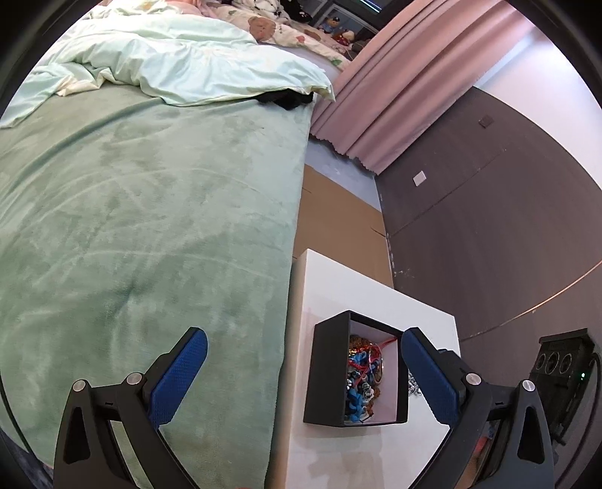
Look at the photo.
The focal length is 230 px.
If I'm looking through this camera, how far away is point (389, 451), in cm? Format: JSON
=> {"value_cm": 22.9}
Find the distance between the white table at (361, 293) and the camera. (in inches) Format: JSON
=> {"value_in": 13.5}
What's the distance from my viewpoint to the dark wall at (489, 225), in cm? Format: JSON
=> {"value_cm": 77.4}
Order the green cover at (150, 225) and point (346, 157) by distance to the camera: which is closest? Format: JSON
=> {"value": "green cover at (150, 225)"}
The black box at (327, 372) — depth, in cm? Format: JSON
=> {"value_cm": 21.1}
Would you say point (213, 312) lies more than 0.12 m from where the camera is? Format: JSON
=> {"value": true}
